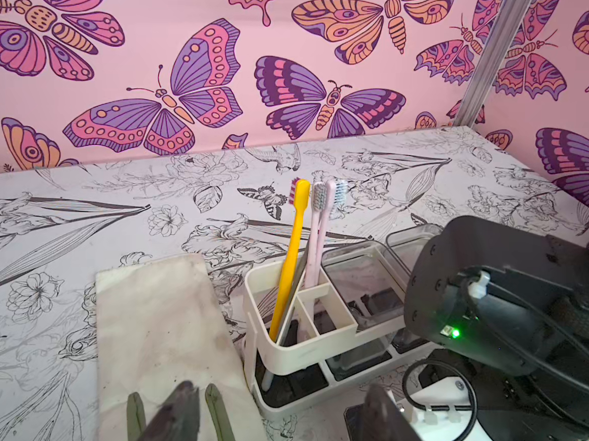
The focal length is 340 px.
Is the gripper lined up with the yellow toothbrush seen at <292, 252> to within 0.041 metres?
nope

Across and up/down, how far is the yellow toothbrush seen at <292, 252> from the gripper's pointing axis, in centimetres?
The alignment correction needed for the yellow toothbrush seen at <292, 252> in gripper coordinates is 0.9 centimetres right and 7.9 centimetres down.

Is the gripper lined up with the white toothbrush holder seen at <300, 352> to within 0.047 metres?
nope

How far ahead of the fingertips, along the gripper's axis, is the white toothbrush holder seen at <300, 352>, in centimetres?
Along where the gripper points, the separation between its tips and the white toothbrush holder seen at <300, 352> is 11.8 centimetres.

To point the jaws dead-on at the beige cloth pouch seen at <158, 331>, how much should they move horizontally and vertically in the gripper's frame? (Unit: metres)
In the tool frame, pointing the fingers straight at the beige cloth pouch seen at <158, 331> calls for a shift of 0.130 metres left and 0.182 metres down.

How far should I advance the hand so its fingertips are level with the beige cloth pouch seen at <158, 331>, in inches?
In the pointing direction, the distance still to close between the jaws and the beige cloth pouch seen at <158, 331> is 8.0 inches.

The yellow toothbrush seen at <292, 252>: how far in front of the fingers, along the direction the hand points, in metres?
In the gripper's forward direction, the gap from the tips to the yellow toothbrush seen at <292, 252> measures 0.189 metres.

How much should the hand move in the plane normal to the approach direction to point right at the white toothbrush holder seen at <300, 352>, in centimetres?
To line the gripper up with the white toothbrush holder seen at <300, 352> in its own frame, it should move 1.4 centimetres right and 11.5 centimetres down.

